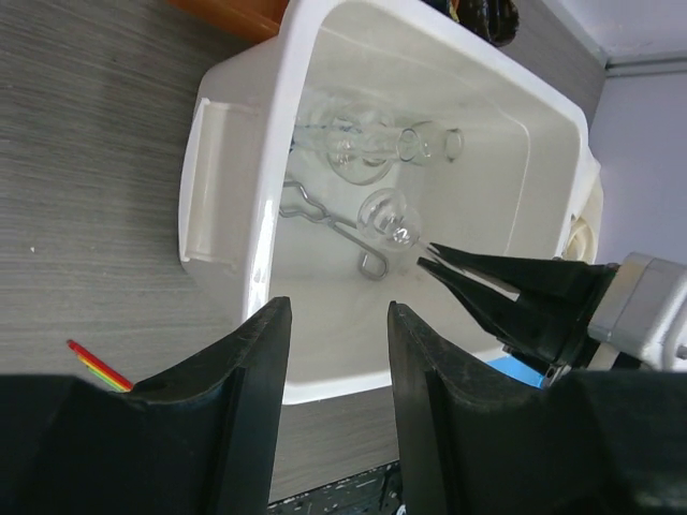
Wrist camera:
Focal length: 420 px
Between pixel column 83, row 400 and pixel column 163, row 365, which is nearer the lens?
Pixel column 83, row 400, it seems.
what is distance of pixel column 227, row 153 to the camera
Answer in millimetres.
That's 217 millimeters.
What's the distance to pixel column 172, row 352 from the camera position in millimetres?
The depth is 375 millimeters.
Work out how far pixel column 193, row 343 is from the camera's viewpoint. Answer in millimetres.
Around 386 millimeters.
